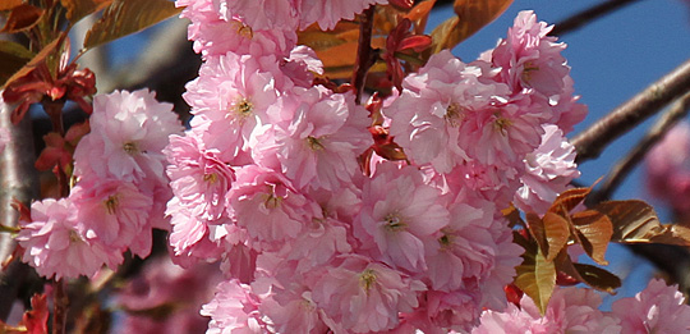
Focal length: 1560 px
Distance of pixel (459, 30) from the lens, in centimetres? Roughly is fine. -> About 82 centimetres.
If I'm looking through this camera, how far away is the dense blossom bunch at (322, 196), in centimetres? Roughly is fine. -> About 68 centimetres.
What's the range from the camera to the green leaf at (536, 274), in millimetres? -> About 726 millimetres.
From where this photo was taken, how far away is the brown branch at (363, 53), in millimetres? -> About 739 millimetres.
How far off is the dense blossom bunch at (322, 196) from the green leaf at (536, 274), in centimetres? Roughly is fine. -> About 12 centimetres.
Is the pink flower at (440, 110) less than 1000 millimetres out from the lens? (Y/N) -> Y.
